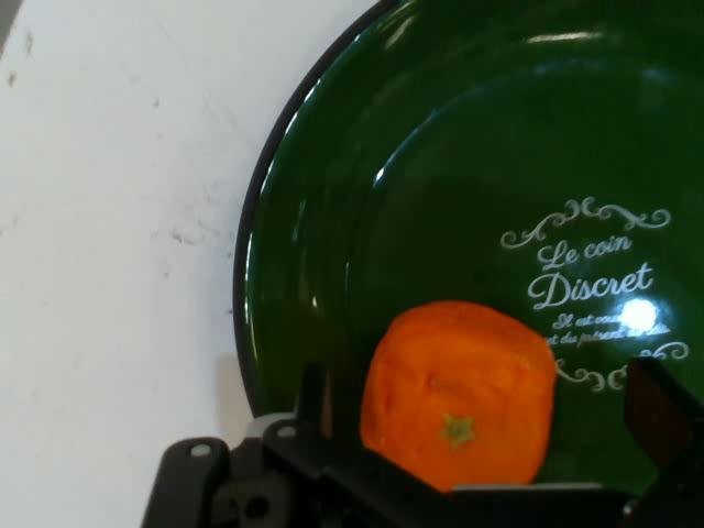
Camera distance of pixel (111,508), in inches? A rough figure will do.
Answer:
10 in from the camera.
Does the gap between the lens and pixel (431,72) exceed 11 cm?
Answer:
yes
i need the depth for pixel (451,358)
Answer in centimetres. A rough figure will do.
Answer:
Roughly 19 cm.
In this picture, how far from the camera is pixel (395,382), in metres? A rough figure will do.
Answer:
The camera is 0.19 m from pixel (395,382).
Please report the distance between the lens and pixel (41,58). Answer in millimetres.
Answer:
About 270 mm.
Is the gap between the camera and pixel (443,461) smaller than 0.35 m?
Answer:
yes
